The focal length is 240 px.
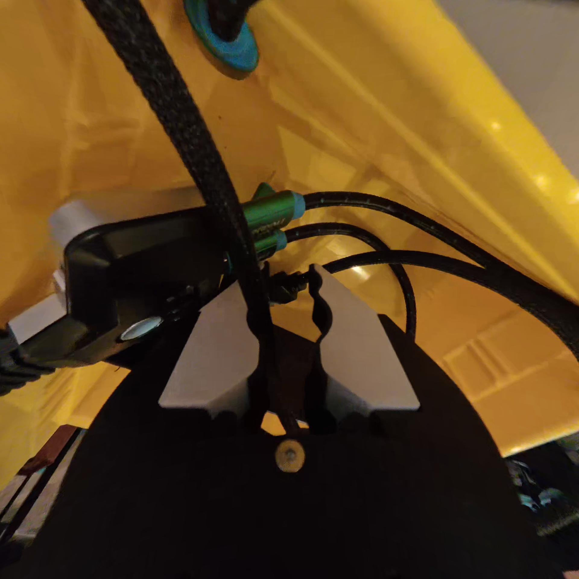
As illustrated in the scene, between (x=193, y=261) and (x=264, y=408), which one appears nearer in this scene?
(x=193, y=261)

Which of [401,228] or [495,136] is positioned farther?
[401,228]

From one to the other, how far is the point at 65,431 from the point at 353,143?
210.5 centimetres

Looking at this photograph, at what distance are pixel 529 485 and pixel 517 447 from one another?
8.683ft

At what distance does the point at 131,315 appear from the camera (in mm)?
76

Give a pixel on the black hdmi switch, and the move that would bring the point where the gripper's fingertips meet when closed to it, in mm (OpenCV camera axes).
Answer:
(141,269), offset (-39, 10, -90)

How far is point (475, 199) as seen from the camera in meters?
0.070

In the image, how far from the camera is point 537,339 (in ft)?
0.391

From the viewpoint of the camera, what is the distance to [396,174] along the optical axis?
11.0 centimetres

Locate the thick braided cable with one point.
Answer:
(175, 125)

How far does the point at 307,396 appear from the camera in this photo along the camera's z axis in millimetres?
184

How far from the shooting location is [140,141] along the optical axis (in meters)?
0.099

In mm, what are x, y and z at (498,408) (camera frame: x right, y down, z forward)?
(106, 60, 123)

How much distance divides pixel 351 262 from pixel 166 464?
0.121 m

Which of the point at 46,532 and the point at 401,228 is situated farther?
the point at 401,228

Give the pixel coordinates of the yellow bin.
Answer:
[391, 131]

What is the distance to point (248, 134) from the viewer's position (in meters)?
0.124

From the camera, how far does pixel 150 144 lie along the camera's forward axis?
0.343 ft

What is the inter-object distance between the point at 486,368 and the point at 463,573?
0.126 metres

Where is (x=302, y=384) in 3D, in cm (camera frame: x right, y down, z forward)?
(1.0, 7.4, 19.0)
